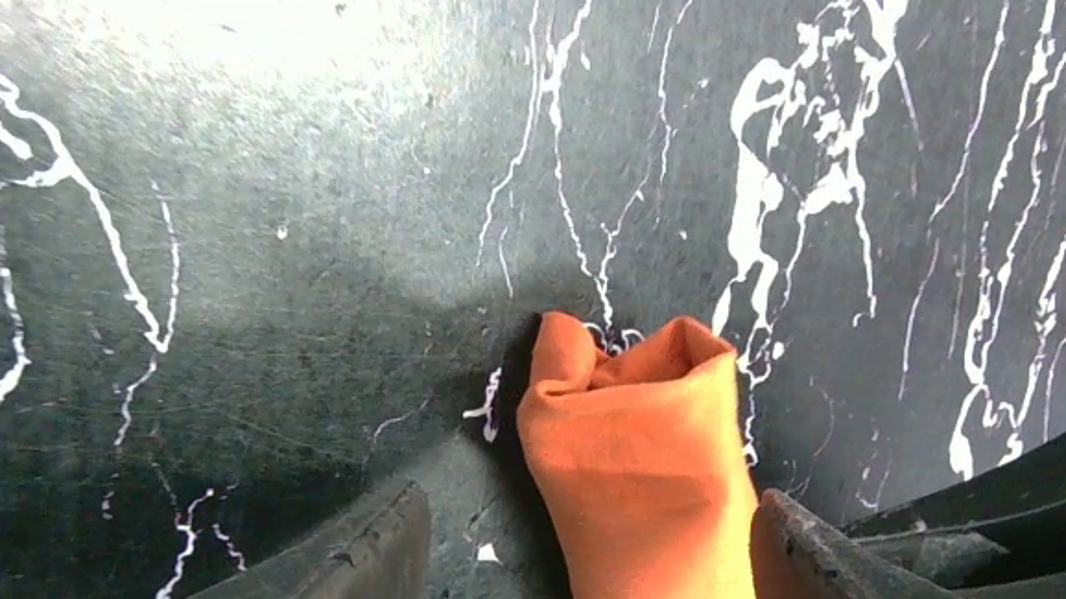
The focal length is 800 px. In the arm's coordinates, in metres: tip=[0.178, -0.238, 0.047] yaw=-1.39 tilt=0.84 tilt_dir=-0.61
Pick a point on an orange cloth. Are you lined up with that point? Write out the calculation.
Orange cloth: at (627, 419)
Going straight down, the gripper lands at: (542, 479)
Error right in the picture ~ 0.012 m
Error up in the picture ~ 0.013 m
Picture right, in the arm's axes = (cos(yaw), sin(yaw)) = (cos(-1.39), sin(-1.39)) = (0.180, -0.984)
Picture up, in the arm's axes = (-sin(yaw), cos(yaw)) = (0.984, 0.180)
Move = error right * picture right + error up * picture up = 0.012 * (0.180, -0.984) + 0.013 * (0.984, 0.180) = (0.015, -0.009) m
Target = tip + move = (0.178, -0.238) + (0.015, -0.009) = (0.193, -0.247) m
Distance to move = sqrt(0.015**2 + (-0.009)**2) = 0.017 m
Lined up (within 0.02 m)? 0.017 < 0.02, so yes
